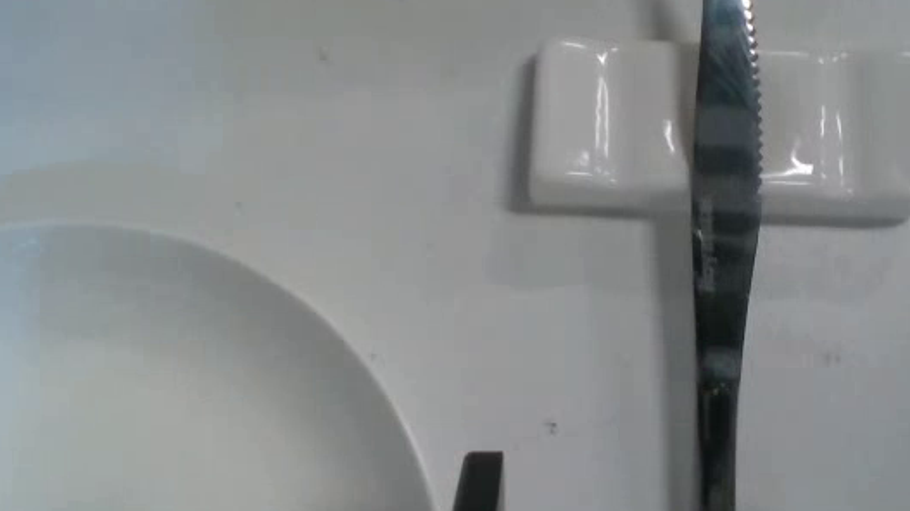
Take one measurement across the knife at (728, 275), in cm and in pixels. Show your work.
Real span ≈ 1.4 cm
Endpoints: (693, 275), (752, 275)
Apparent span = 752 - 693 = 59 px
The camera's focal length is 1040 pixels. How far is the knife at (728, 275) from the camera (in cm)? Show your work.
Distance from the camera = focal length * real span / apparent span = 1040 * 1.4 / 59 = 24.7 cm
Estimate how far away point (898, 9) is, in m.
0.282
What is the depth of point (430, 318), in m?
0.269
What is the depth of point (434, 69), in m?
0.278
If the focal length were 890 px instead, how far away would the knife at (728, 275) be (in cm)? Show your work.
Distance from the camera = focal length * real span / apparent span = 890 * 1.4 / 59 = 21.1 cm
